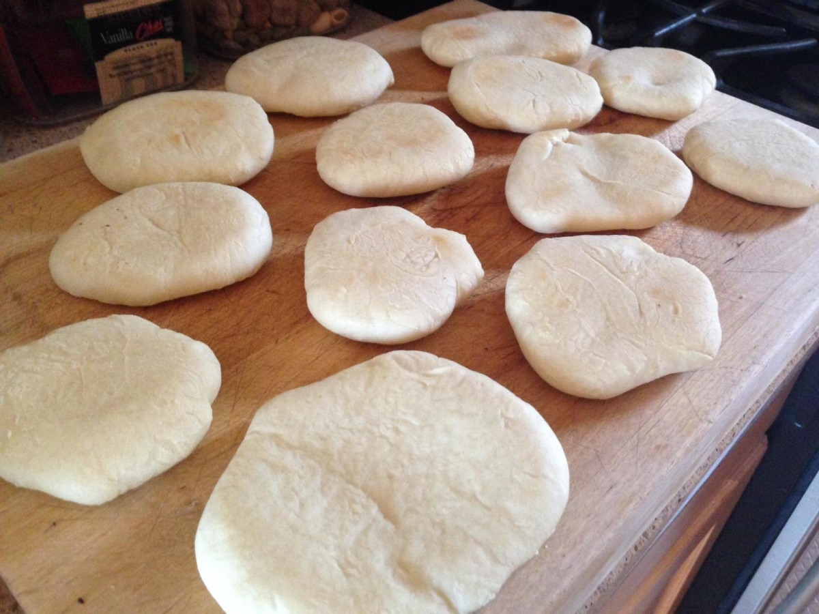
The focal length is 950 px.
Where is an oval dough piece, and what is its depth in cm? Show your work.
Pixel: (163, 243)
Edge pixels: (48, 265), (269, 224)
Size in the image = sqrt((269 - 48)^2 + (265 - 224)^2) = 225 px
Physical size: about 12.0 cm
Distance from the camera = focal length * physical size / size in the image = 950 * 12.0 / 225 = 50.7 cm
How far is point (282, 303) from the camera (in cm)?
51.5
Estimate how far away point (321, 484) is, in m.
0.421
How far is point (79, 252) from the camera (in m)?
0.500
